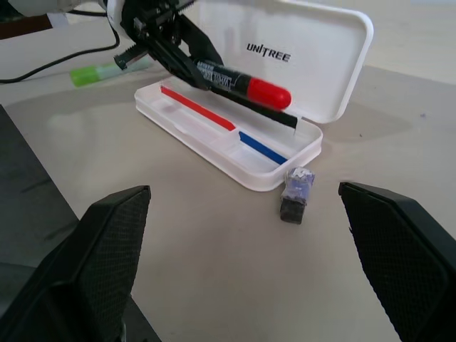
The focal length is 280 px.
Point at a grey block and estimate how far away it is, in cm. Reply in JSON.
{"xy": [296, 192], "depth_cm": 18.5}
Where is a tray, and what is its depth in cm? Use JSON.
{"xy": [213, 147], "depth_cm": 22.8}
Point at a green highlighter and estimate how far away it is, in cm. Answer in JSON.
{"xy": [96, 73], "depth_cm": 37.5}
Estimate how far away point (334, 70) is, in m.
0.22
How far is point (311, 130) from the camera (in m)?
0.24
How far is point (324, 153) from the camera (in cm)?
23.7
